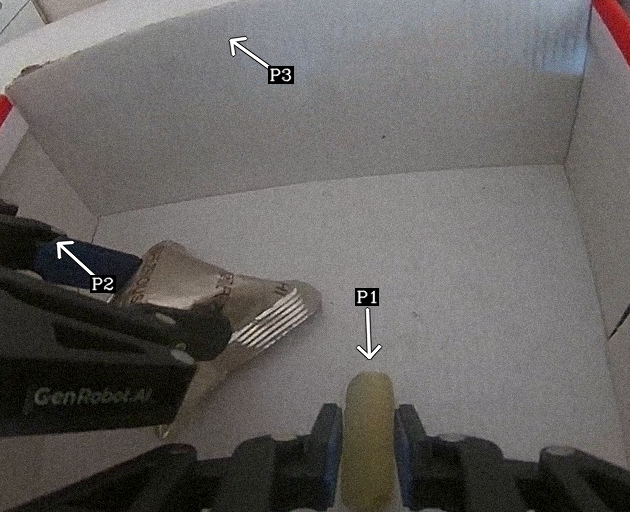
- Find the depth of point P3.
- 19.3 cm
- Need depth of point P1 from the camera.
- 20.1 cm
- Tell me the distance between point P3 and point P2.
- 10.7 cm
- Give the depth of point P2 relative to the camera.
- 17.3 cm
